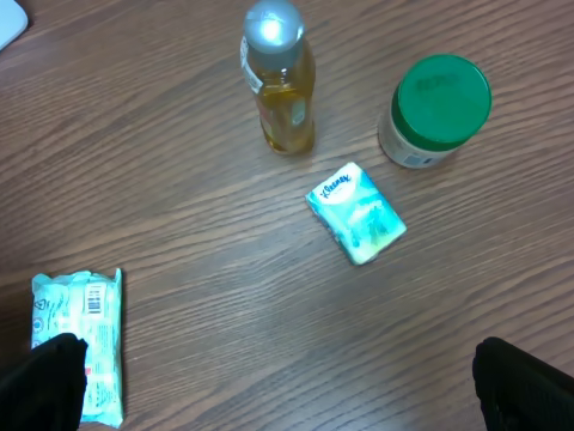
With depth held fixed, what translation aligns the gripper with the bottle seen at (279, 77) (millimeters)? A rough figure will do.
left by 7; up by 50

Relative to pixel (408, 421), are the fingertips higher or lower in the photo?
higher

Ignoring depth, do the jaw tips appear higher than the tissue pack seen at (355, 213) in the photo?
no

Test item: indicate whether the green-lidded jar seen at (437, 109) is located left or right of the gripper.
right

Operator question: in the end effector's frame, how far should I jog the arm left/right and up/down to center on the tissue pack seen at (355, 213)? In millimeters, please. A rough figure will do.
right by 53; down by 61

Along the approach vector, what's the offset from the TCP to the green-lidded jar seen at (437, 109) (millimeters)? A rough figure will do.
205

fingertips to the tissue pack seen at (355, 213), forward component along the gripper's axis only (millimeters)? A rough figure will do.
220

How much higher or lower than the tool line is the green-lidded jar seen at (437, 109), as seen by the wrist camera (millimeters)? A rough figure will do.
up by 25

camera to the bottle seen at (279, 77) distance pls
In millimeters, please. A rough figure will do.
223

